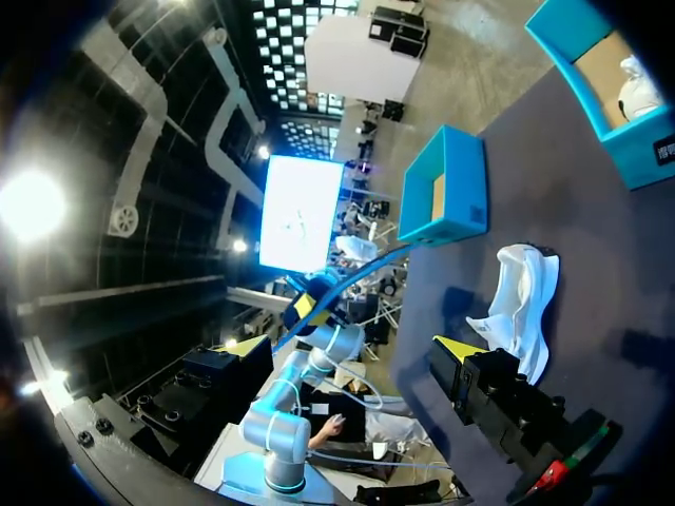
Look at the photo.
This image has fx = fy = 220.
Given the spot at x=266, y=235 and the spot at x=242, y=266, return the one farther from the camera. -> The spot at x=242, y=266.
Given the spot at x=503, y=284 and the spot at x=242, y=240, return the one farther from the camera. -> The spot at x=242, y=240.
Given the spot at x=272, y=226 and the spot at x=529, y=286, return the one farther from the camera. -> The spot at x=272, y=226.
